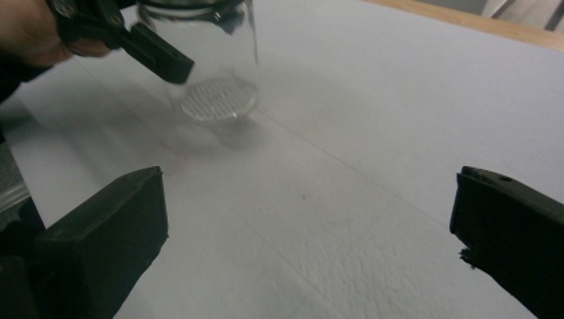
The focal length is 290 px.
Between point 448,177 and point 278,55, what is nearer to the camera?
point 448,177

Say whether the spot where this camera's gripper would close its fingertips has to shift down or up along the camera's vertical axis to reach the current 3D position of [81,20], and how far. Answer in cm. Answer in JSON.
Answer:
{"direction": "up", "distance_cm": 8.6}

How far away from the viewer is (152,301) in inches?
7.14

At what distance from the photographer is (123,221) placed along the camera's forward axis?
6.7cm

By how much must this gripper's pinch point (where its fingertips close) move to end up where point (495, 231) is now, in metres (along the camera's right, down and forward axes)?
(0.048, 0.013, -0.036)

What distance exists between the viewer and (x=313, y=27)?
0.422 metres

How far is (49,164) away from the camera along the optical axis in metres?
0.269

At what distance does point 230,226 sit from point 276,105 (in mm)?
144

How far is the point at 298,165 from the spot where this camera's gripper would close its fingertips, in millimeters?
135

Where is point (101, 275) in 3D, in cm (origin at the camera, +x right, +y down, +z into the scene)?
(-3.8, 2.5, 6.0)

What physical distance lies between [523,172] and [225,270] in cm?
23.9

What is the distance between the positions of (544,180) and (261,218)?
0.715ft

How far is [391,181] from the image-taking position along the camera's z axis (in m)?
0.228

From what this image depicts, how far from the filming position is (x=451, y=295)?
17.0 centimetres

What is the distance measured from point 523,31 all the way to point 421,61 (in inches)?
7.83

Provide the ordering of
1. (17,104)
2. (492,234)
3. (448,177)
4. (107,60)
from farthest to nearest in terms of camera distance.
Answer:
(107,60) → (17,104) → (448,177) → (492,234)

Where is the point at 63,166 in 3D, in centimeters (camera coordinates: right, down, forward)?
(-20.2, 0.7, 26.6)

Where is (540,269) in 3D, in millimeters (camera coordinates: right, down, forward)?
(59, 25, 65)

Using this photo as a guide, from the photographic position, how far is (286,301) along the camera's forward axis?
0.577ft

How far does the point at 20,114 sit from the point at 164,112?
16.8 centimetres

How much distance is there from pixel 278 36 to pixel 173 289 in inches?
13.75

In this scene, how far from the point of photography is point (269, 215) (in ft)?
0.709

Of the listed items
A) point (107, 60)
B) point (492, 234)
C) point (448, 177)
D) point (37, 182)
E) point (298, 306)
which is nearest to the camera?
point (492, 234)

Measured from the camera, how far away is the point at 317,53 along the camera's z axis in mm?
372

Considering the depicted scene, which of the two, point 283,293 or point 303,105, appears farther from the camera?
point 303,105

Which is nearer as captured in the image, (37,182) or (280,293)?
(280,293)

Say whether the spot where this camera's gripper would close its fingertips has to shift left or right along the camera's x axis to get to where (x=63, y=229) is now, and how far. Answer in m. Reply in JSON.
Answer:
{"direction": "left", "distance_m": 0.052}
